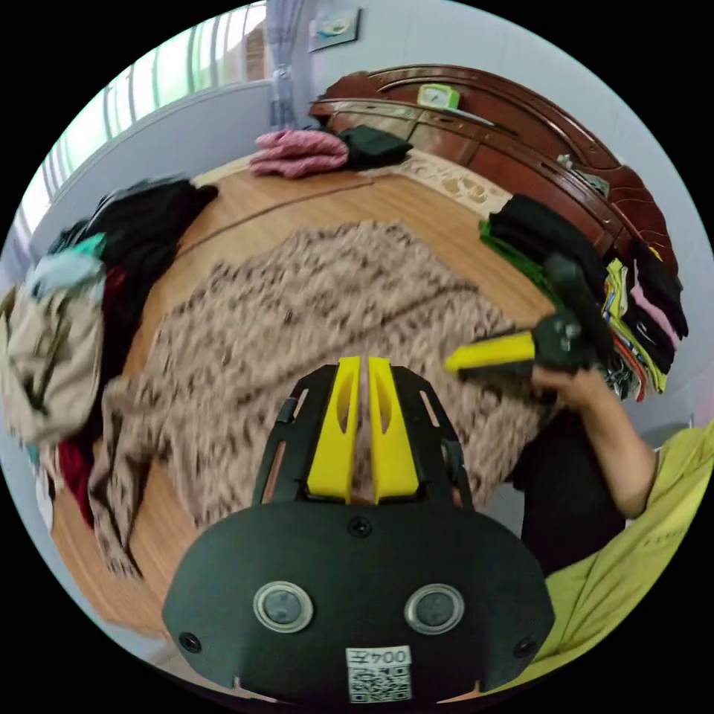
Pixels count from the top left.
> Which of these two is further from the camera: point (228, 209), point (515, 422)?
Point (228, 209).
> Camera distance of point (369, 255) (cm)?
About 52.9 centimetres.
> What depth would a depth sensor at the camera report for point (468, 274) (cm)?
About 57.5 centimetres.
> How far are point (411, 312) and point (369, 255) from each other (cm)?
About 20.4 centimetres.
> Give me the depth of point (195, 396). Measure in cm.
About 36.0 centimetres.
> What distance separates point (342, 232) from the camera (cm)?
About 58.9 centimetres.
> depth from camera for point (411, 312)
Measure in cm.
About 48.0 centimetres.
